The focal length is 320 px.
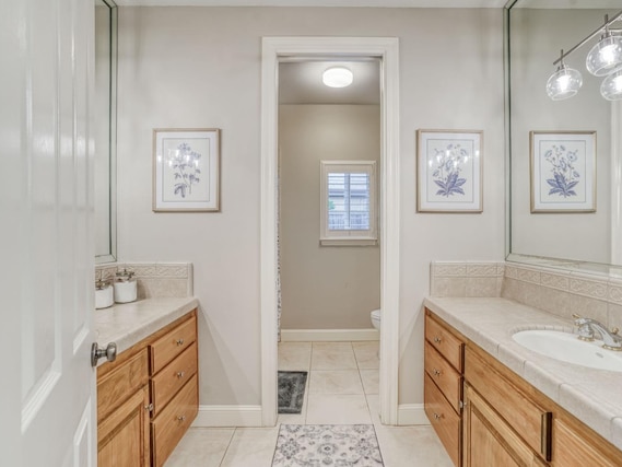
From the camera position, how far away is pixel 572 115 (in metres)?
1.55

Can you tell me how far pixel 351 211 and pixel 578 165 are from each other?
2243 mm

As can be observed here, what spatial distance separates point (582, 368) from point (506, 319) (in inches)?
21.9

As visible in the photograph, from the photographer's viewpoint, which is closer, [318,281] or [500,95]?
[500,95]

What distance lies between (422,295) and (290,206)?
195 cm

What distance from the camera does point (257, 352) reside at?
213 centimetres

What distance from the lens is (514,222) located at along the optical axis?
199cm

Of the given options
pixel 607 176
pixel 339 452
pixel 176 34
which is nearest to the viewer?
pixel 607 176

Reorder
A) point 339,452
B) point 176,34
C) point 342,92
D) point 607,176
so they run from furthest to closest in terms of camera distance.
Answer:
point 342,92
point 176,34
point 339,452
point 607,176

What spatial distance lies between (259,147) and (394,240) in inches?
42.3

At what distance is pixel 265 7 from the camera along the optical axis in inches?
83.1

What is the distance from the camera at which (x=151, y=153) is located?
84.7 inches

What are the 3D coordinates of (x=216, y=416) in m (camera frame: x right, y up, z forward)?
(-0.61, -1.20, 2.13)

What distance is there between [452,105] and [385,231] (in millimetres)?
944

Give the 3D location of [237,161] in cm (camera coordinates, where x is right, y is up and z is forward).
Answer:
(-48, 48, 213)

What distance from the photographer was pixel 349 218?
3606 millimetres

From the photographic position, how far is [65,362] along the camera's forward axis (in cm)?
67

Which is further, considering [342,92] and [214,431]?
[342,92]

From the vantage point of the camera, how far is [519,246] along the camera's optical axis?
1949mm

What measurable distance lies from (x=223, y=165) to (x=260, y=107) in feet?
1.48

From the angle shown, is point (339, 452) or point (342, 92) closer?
point (339, 452)

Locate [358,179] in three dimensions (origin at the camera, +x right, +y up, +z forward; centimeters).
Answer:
(54, 61, 359)

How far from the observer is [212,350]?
7.04 ft
